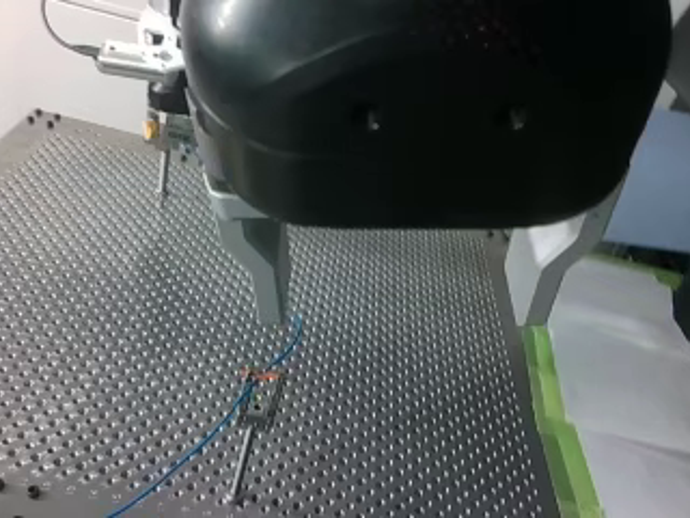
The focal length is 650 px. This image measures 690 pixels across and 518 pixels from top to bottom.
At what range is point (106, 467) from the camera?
1.952 feet

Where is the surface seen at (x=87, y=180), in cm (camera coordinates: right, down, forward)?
(-37.2, -11.3, 95.8)

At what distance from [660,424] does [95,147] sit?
2.969 ft

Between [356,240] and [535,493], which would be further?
[356,240]

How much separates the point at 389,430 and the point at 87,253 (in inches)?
17.13

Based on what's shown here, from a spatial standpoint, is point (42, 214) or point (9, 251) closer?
point (9, 251)

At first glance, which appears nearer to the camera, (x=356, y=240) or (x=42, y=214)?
(x=42, y=214)

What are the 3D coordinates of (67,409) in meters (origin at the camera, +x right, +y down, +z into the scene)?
(-0.268, 0.145, 0.635)

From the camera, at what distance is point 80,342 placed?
2.326 ft

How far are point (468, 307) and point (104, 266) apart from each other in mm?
492

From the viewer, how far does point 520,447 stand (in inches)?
29.05

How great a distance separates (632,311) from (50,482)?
864 mm

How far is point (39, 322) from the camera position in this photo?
716 mm

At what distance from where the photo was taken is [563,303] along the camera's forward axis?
101.0cm

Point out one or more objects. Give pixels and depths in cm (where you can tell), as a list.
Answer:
- blue cable (203, 443)
- post clip (259, 396): 54.3 cm

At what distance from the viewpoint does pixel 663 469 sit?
767 mm

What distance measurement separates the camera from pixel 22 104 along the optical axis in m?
1.594

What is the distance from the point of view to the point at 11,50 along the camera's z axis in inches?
59.93
